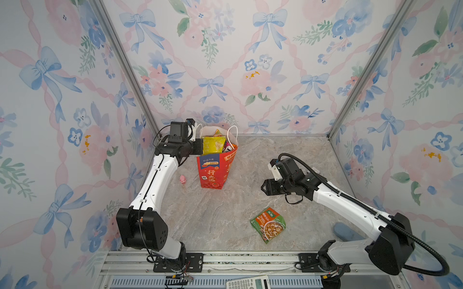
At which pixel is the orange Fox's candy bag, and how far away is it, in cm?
(227, 147), 87.5 cm
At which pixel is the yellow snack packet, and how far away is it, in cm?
(211, 145), 86.5 cm
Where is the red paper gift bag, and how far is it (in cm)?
(215, 169), 85.8 cm
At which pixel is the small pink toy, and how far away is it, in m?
(182, 179), 0.987 m
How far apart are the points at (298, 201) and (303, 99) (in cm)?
64.9
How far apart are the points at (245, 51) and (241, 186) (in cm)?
68.3
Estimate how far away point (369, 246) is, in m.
0.482
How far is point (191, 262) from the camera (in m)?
0.752
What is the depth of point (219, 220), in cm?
87.2
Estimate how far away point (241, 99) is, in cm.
106.3
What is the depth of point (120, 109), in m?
0.865
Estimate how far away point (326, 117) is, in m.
1.158
